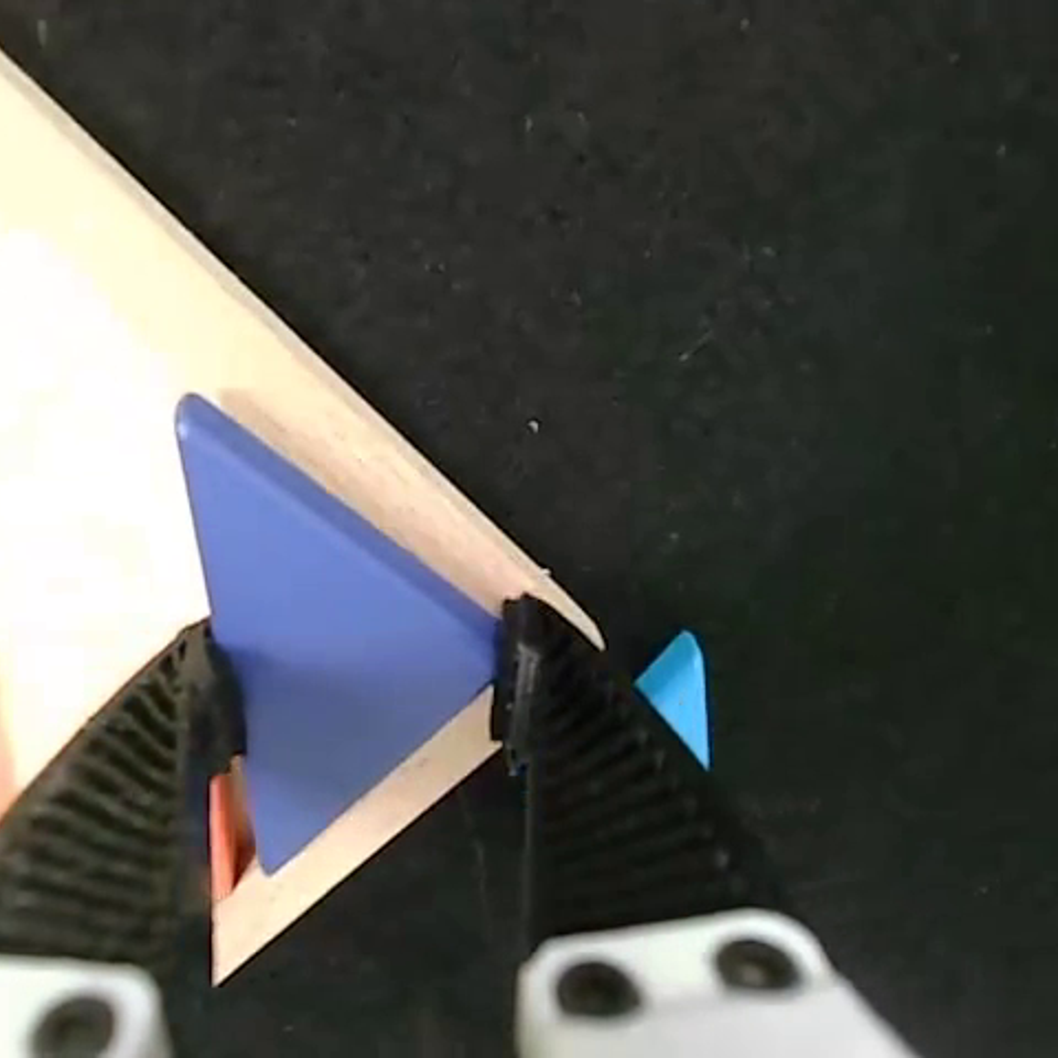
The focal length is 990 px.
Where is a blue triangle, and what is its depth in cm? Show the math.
Pixel: (355, 649)
Endpoints: (214, 636), (454, 588)
Apparent size = √((454 − 214)² + (636 − 588)²) = 245 px
Actual size ≈ 3.0 cm
Distance from the camera = focal length × actual size ÷ apparent size = 990 × 3.0 ÷ 245 = 12.1 cm
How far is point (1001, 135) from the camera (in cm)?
11.8
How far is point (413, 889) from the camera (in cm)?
15.3
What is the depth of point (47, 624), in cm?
13.5
